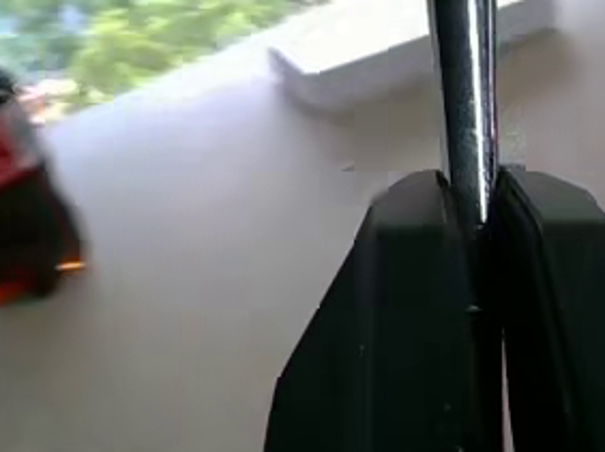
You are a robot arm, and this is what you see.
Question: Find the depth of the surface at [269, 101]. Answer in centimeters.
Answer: About 53.1cm.

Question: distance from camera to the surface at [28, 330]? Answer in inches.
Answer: The camera is 15.5in from the surface at [28, 330].

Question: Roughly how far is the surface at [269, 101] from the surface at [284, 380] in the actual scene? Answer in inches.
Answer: ~18.4in

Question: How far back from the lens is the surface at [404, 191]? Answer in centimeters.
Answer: The camera is 8.8cm from the surface at [404, 191].

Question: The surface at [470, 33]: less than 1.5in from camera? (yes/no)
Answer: No.

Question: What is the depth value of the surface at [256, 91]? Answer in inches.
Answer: The depth is 21.7in.

